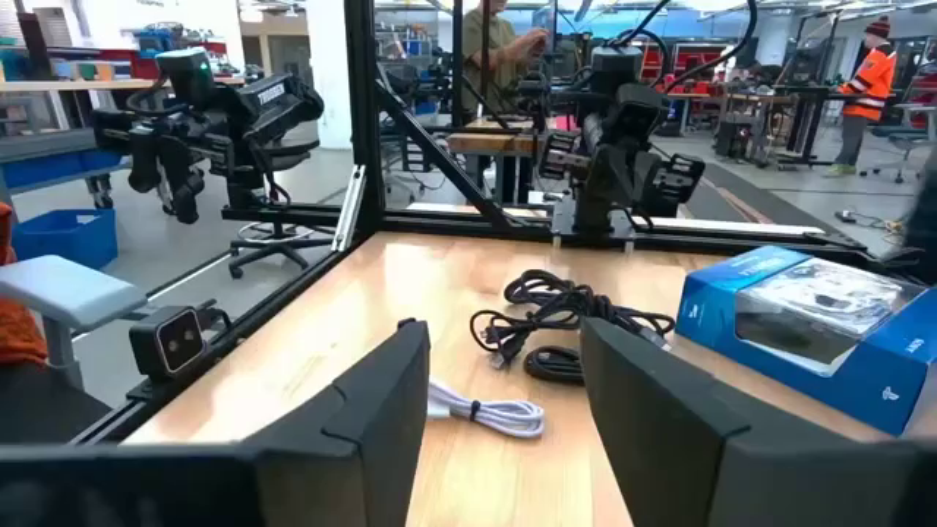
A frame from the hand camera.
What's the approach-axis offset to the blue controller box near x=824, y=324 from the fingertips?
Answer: 238 mm
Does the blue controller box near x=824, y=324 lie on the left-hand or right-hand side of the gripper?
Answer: Right
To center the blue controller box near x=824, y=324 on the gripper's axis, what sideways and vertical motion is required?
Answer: Right 278 mm / down 124 mm
